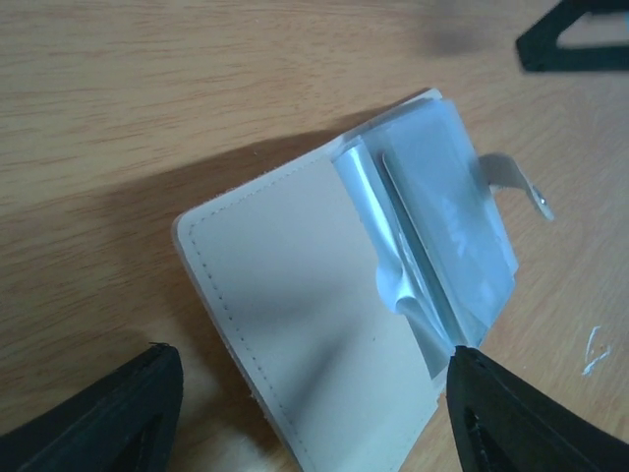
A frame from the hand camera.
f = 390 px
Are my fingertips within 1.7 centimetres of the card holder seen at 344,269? No
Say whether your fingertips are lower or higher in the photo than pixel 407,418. Higher
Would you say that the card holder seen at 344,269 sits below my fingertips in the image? No
